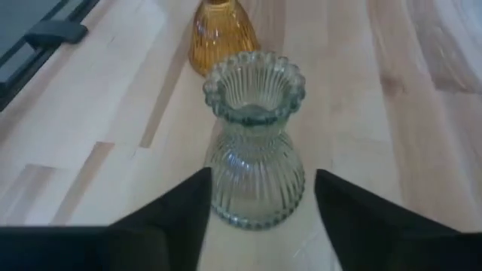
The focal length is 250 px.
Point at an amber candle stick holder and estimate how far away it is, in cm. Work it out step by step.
Pixel: (223, 31)
Opposite edges: (190, 44), (247, 16)
Size in the image = √((247 - 190)² + (44 - 16)²) = 64 px
Real size ≈ 5.4 cm
Distance = focal length · real size / size in the image = 250 · 5.4 / 64 = 21.1 cm
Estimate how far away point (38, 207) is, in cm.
16.0
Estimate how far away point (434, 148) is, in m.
0.17
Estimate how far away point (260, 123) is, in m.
0.09
